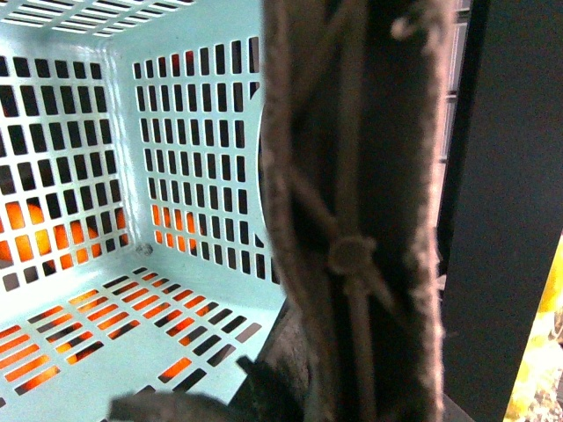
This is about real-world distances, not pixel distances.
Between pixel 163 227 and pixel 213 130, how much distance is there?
0.114 metres

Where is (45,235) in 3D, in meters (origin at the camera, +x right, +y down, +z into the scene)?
(-0.195, 0.016, 0.288)

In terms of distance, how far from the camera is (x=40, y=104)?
26.5 centimetres

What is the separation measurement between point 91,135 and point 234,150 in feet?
0.426

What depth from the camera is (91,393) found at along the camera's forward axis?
0.222m

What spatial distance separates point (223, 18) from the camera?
246mm

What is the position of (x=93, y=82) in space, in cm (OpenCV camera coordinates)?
(-15.8, -11.2, 29.3)

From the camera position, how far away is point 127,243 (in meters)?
0.350

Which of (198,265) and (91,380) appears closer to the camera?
(91,380)

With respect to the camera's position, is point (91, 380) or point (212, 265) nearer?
point (91, 380)

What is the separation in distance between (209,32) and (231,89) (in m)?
0.042

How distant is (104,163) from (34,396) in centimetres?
18.7

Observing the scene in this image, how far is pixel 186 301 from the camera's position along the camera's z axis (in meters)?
0.310

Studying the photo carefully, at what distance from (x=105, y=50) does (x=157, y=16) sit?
74 millimetres

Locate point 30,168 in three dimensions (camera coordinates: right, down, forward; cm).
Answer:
(-19.4, -3.6, 26.9)

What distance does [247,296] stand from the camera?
0.306 m

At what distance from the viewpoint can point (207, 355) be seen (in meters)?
0.253

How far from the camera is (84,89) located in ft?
0.947

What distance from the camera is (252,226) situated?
292 millimetres

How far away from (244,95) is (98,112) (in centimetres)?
13.7

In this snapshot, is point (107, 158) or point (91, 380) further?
point (107, 158)
